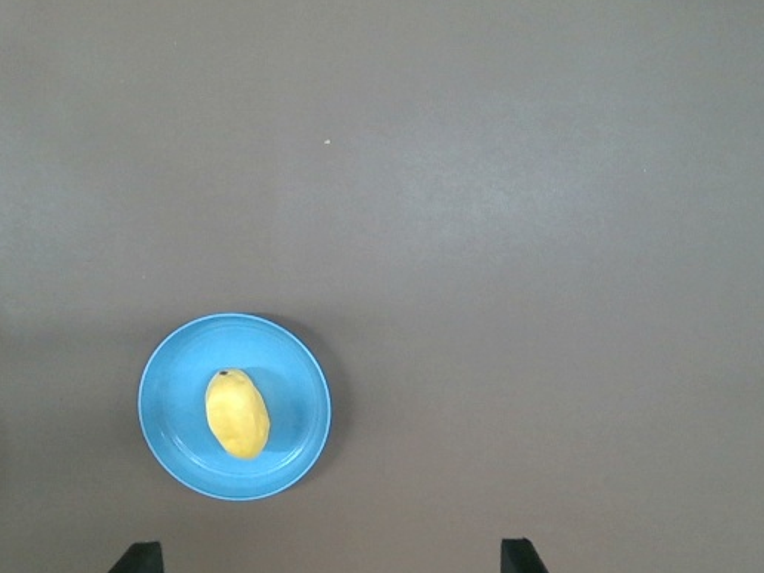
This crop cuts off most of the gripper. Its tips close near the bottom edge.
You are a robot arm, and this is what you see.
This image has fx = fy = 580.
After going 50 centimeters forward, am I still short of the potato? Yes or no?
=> no
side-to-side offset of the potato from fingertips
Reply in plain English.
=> The lateral move that lines the hand up with the potato is 11.1 centimeters to the left.
